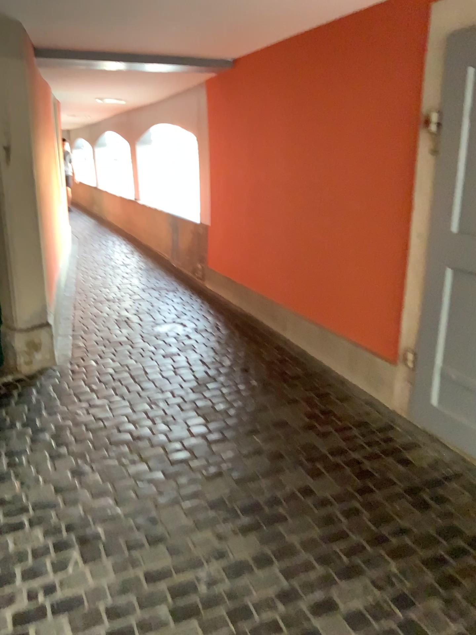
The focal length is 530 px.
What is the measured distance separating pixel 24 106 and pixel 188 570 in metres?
2.76

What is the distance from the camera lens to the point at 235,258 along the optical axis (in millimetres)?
4805

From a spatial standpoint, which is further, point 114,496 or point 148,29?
point 148,29

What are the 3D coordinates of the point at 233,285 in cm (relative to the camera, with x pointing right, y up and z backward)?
(-6, 28, -490)

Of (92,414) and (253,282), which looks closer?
(92,414)

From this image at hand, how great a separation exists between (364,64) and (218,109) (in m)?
2.02

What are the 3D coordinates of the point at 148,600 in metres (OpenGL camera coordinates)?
(-0.30, -0.93, -1.73)

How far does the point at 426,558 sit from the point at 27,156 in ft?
9.75

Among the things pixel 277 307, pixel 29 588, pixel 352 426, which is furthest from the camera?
pixel 277 307

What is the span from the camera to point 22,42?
3.23 m

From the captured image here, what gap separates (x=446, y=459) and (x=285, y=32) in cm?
266

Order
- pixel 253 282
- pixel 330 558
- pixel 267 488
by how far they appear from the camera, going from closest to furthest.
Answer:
pixel 330 558
pixel 267 488
pixel 253 282

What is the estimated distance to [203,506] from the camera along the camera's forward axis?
2.19 m

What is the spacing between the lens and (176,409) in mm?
2961

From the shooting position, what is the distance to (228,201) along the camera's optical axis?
15.7 feet

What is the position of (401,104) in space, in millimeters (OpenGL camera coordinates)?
(817, 1061, -2646)

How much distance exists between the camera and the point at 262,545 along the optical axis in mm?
1976

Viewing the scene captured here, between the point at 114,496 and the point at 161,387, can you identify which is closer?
the point at 114,496

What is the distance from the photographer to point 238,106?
4.33 metres

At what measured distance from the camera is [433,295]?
2549 millimetres

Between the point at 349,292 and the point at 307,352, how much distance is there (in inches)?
25.6

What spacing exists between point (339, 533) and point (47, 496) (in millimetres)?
1220

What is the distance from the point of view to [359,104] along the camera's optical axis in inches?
116
